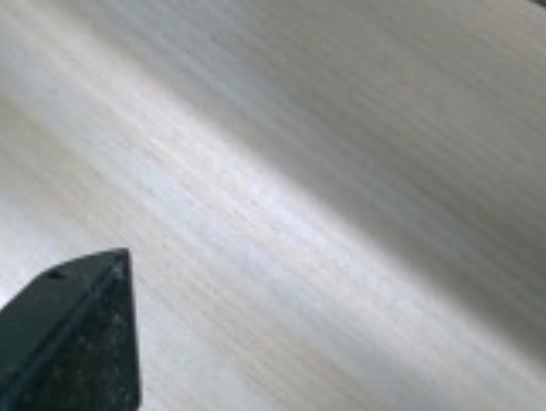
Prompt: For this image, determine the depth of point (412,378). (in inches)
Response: 5.3

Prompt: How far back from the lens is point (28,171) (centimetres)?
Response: 15.6

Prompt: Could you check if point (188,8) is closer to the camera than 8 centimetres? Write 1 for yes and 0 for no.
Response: 0

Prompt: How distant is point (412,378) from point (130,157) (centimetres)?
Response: 7.1

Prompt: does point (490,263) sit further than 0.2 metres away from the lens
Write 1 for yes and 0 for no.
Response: 0

